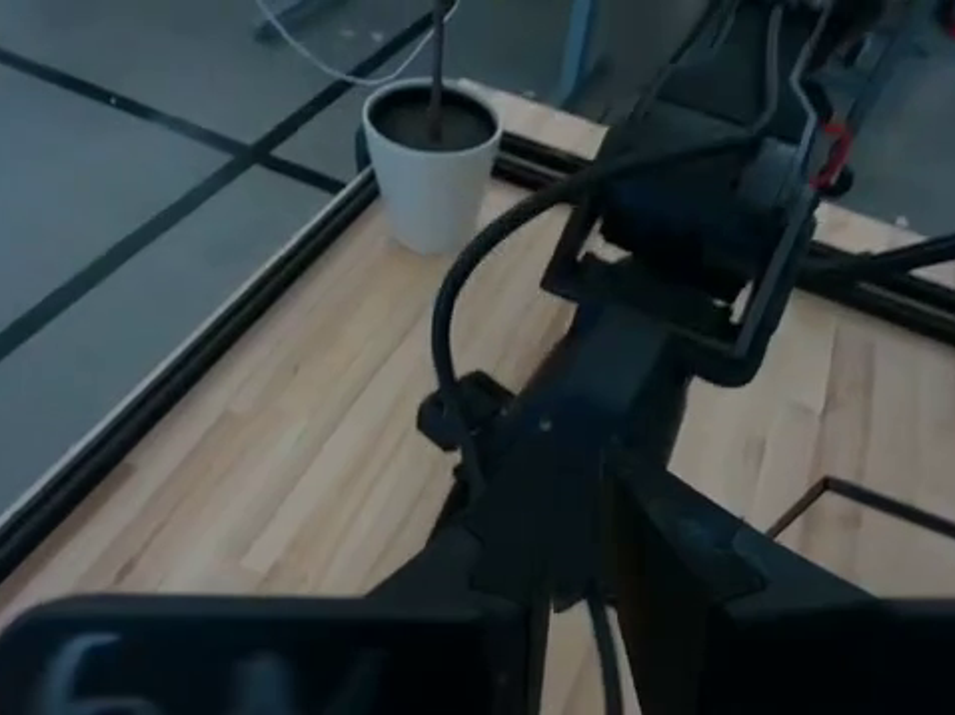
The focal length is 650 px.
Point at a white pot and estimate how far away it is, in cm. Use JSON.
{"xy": [432, 162], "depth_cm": 58.3}
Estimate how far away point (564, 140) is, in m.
0.858
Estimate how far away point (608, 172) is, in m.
0.234
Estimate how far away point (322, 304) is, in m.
0.635
